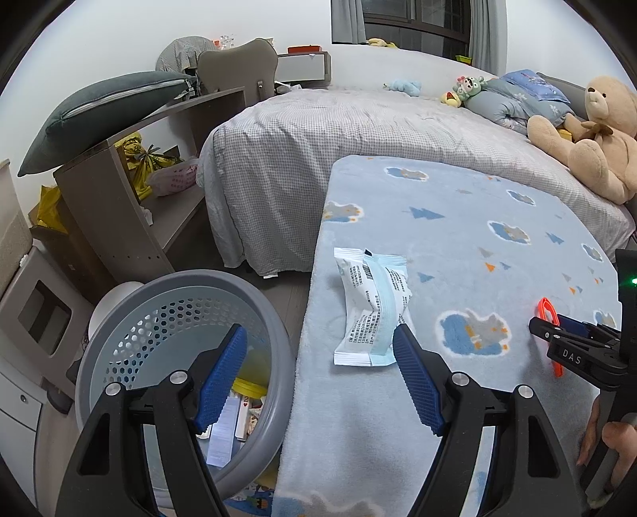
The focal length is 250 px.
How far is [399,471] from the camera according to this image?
0.123 meters

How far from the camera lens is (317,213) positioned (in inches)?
23.75

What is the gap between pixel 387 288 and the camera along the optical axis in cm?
19.8

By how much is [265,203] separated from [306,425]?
0.545m

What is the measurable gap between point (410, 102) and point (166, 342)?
4.060 ft

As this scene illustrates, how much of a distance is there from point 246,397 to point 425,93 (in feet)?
6.872

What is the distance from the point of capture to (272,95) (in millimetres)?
1120

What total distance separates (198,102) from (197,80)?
860 mm

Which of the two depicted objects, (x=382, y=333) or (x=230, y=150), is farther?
(x=230, y=150)

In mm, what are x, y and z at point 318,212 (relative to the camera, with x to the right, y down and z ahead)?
(-3, -146, 600)

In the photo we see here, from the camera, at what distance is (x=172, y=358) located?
0.311 m

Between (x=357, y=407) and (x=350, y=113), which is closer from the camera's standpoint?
(x=357, y=407)

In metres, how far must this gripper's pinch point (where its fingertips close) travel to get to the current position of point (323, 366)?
0.069

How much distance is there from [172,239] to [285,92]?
1.219m

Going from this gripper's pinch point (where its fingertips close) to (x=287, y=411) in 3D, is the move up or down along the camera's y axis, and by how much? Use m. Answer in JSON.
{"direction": "down", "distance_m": 0.068}

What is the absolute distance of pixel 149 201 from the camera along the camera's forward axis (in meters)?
0.720

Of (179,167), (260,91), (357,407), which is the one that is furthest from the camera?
(260,91)

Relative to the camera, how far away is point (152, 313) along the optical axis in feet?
0.897

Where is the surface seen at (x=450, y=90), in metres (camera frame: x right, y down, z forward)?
(1.014, -1.406, 1.304)

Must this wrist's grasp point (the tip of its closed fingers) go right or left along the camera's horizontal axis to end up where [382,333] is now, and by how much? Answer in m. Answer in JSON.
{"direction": "right", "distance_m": 0.048}

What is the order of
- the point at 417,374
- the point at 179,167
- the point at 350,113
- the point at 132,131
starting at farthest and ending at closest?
the point at 179,167 > the point at 350,113 > the point at 132,131 > the point at 417,374

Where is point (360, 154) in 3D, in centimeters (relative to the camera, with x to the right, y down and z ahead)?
(9.1, -26.4, 50.3)

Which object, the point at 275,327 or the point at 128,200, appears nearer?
the point at 275,327

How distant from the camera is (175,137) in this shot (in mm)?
1284

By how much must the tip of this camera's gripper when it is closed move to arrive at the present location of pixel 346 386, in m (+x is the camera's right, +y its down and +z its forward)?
(0.021, 0.054, 0.043)

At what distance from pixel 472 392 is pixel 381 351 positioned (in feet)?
0.395

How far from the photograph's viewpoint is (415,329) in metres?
0.206
